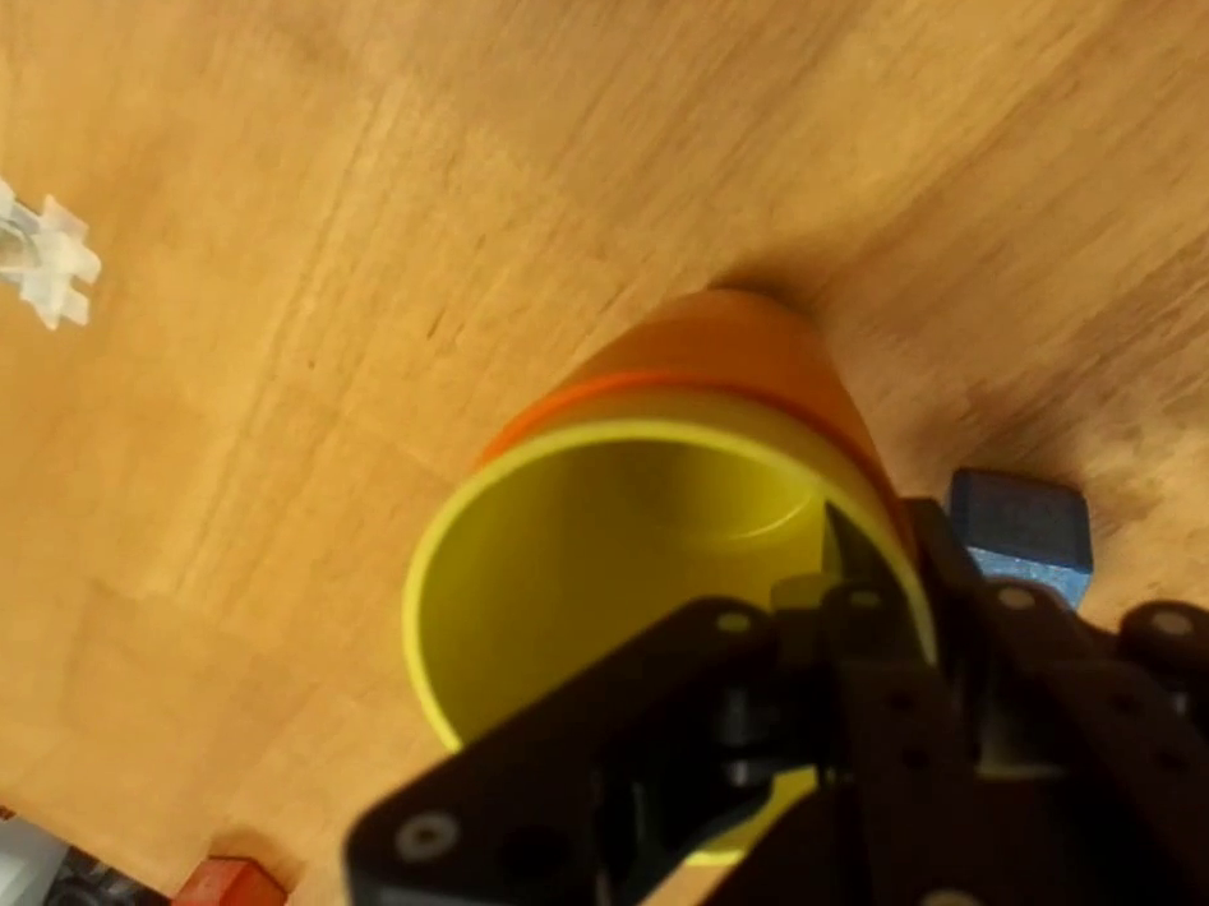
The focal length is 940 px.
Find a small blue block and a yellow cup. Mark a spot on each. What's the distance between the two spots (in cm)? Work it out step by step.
Small blue block: at (1020, 530), depth ≈ 22.6 cm
Yellow cup: at (607, 562), depth ≈ 21.0 cm
Gap in the image plane ≈ 9.8 cm
Depth gap = 22.6 - 21.0 = 1.6 cm
Straight-line distance = √(gap in the image plane² + depth gap²) = √(9.8² + 1.6²) = 9.9 cm
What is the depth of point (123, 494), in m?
0.337
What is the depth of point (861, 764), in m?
0.088
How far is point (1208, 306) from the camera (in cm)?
20.3
